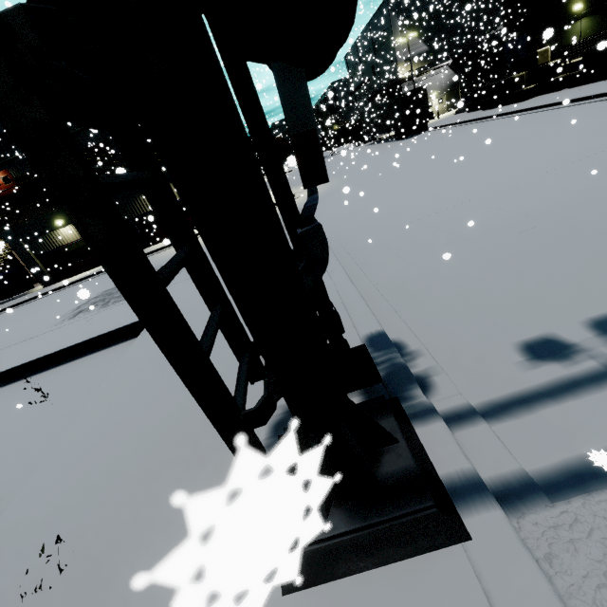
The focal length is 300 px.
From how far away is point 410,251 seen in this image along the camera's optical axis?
7.06 meters

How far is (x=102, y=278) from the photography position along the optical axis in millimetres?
20375

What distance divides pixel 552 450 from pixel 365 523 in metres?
1.77

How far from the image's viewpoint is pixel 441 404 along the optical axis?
3232mm

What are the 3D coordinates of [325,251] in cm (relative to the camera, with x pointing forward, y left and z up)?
(277, -20, 47)

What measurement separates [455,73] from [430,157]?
123 feet

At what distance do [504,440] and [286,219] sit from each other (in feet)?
9.40

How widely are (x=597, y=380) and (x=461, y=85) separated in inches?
2143

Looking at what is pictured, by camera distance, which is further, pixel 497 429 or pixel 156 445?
pixel 156 445

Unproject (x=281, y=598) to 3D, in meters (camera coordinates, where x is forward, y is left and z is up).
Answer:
(2.13, 0.16, -2.07)

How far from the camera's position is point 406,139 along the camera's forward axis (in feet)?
102

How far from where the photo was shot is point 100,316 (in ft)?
35.3

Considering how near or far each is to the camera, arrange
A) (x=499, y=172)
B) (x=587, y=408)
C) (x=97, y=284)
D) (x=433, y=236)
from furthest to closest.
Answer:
(x=97, y=284) → (x=499, y=172) → (x=433, y=236) → (x=587, y=408)

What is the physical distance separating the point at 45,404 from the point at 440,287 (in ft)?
30.0

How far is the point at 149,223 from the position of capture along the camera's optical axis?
24.4 metres

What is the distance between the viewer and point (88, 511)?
337 centimetres

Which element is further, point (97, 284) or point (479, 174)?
point (97, 284)

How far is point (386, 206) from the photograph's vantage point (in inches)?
445

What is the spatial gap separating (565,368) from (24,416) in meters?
10.2

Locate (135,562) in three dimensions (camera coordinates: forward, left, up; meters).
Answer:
(2.69, 1.49, -2.30)

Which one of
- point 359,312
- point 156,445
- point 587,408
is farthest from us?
point 359,312

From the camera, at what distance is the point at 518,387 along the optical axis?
3.18 meters
